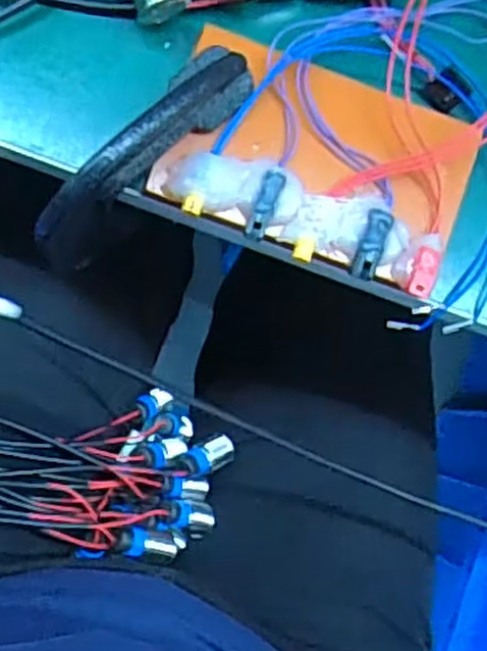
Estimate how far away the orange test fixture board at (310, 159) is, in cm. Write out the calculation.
Edge pixels: (192, 54), (476, 156)
Actual size ≈ 11.4 cm
Size in the image = √((476 - 192)² + (156 - 54)²) = 302 px
Focal length ≈ 760 px
Depth = focal length · actual size / size in the image = 760 · 11.4 / 302 = 28.7 cm
